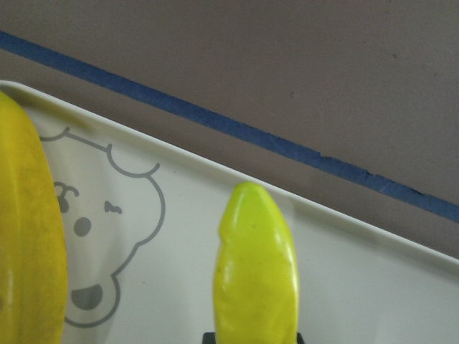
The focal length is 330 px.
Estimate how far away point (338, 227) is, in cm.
19.5
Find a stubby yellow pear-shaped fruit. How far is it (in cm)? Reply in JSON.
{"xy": [255, 279], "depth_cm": 13.0}
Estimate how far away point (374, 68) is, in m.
0.21
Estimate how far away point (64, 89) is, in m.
0.19
